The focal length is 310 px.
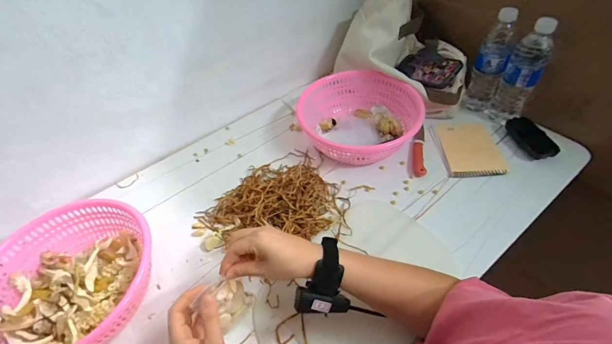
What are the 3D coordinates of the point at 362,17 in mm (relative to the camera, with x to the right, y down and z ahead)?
(128, -350, 711)

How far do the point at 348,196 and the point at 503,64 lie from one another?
412mm

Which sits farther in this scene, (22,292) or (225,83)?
(225,83)

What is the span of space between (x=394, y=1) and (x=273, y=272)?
60.9cm

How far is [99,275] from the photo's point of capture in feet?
1.64

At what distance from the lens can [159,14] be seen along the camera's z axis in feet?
1.83

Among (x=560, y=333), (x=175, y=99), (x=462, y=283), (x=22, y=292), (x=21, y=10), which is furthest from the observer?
(x=175, y=99)

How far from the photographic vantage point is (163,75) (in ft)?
2.02

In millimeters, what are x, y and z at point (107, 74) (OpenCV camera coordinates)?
(-345, -171, 547)

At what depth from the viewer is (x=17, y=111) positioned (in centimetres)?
50.8

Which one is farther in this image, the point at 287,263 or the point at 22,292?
the point at 22,292

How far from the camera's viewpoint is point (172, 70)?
2.050ft

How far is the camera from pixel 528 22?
0.58 metres

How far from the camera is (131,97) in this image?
59.5 cm

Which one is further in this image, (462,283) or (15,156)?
(15,156)

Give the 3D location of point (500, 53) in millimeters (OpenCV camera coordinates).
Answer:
(397, -241, 639)

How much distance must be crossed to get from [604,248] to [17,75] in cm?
113.9

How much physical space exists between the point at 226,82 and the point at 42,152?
1.204 ft

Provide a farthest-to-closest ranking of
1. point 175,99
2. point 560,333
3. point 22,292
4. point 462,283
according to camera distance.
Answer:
point 175,99 → point 22,292 → point 462,283 → point 560,333

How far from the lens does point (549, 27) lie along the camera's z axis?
1.776ft

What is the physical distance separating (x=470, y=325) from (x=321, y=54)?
700mm

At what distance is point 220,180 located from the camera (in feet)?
2.14

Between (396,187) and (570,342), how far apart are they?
0.44 metres
